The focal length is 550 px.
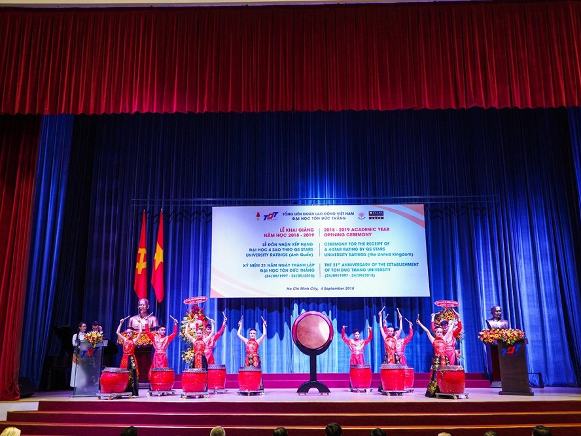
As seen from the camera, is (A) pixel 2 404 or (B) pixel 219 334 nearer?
(A) pixel 2 404

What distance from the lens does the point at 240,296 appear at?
30.8 ft

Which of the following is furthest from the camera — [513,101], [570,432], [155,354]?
[155,354]

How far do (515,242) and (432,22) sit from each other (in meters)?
4.37

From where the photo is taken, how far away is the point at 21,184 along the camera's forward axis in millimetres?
7303

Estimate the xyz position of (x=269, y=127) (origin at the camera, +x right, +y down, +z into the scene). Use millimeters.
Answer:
(-406, -1715, 10449)

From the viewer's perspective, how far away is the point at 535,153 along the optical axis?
971 cm

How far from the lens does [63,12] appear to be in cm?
730

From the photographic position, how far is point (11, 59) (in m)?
7.09

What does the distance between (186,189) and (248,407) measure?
514 cm

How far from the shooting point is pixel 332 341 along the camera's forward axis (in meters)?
9.43

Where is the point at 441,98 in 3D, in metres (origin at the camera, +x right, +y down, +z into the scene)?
(1.92, -1.52, 6.94)

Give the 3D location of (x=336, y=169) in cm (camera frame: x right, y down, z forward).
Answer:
(85, -90, 1015)

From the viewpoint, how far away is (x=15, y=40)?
7.13 meters

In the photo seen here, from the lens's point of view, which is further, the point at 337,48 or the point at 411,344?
the point at 411,344

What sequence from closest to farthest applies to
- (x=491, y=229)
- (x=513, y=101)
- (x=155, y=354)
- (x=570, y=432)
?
(x=570, y=432), (x=513, y=101), (x=155, y=354), (x=491, y=229)

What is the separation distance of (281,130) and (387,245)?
299cm

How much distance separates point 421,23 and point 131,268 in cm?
635

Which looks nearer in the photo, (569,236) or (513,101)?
(513,101)

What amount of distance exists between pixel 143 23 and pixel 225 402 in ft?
16.1

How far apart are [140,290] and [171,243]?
3.35 feet

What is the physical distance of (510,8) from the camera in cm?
710

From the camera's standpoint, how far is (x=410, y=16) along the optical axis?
7184 mm
